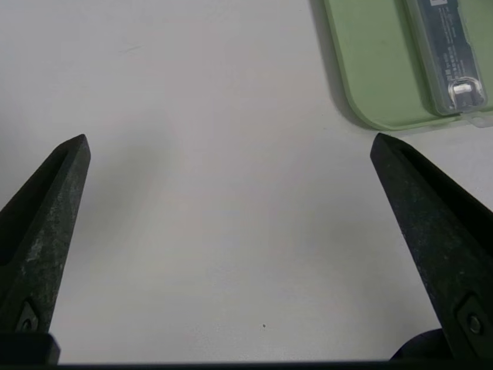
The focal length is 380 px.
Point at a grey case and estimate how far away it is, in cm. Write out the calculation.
Location: (443, 36)
Endpoints: (416, 41), (463, 27)
Span in pixels = √((463 - 416)² + (41 - 27)²) = 49 px
Actual span ≈ 3.6 cm
Distance from the camera = focal length · actual span / span in pixels = 380 · 3.6 / 49 = 27.9 cm
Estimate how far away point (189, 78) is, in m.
0.281
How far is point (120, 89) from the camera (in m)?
0.277
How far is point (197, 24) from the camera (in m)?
0.287
